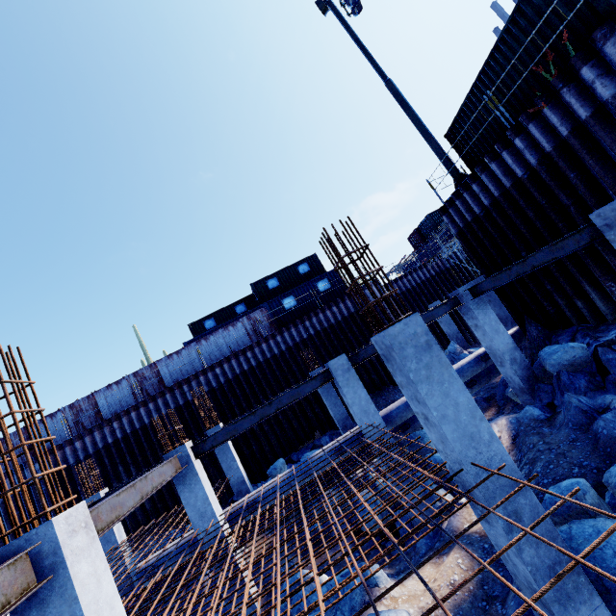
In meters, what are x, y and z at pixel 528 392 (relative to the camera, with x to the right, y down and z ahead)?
(6.75, 2.57, 9.41)

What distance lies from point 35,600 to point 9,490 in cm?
113

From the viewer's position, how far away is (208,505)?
7.85 metres

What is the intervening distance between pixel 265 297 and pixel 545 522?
22.0 metres

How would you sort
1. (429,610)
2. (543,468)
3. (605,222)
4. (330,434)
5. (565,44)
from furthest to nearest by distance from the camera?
(330,434), (565,44), (543,468), (605,222), (429,610)

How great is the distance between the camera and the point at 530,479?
10.3 feet

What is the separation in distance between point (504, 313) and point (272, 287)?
15.9 m

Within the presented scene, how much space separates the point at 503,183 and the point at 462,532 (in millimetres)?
10246

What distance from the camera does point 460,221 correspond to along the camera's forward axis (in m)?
11.9

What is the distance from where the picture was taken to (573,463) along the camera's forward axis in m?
6.23

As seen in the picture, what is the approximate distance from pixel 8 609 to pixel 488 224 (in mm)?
13365

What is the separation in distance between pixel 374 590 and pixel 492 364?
30.3 feet

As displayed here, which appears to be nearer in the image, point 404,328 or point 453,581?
point 404,328

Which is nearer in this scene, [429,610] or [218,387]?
[429,610]

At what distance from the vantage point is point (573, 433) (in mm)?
6832

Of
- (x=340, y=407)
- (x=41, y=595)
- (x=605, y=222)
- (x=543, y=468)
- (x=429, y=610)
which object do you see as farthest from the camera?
(x=340, y=407)

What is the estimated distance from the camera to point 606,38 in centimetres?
630

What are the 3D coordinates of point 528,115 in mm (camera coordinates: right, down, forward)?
(5894, -5150, 8219)

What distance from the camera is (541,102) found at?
25.6 ft

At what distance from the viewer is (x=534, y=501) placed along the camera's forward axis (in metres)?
3.87

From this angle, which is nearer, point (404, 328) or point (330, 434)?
point (404, 328)

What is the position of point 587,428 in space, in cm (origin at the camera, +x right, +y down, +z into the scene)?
(607, 262, 669)

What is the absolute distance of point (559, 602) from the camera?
3.61 m
